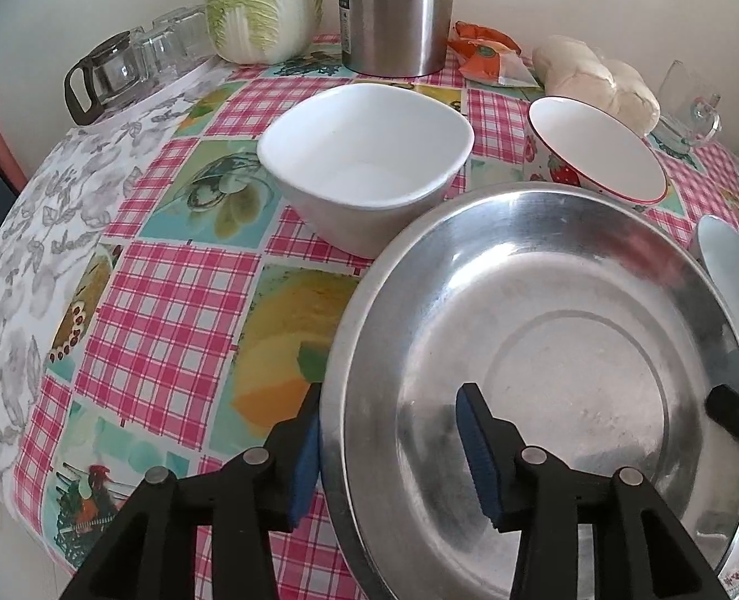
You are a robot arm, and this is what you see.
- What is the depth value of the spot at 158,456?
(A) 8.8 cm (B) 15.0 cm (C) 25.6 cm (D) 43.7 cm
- (B)
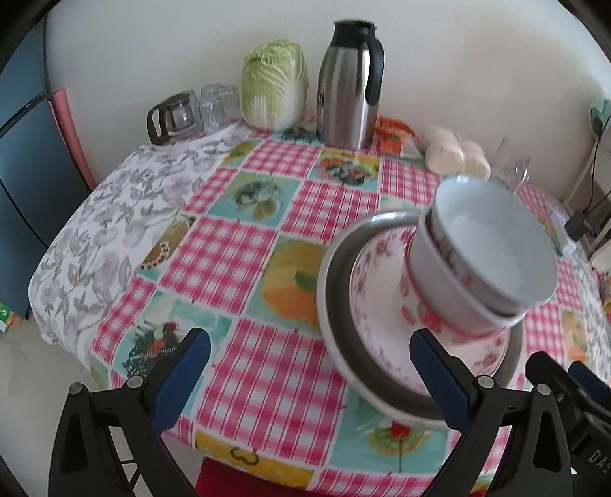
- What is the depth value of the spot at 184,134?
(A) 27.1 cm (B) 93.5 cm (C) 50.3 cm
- (C)
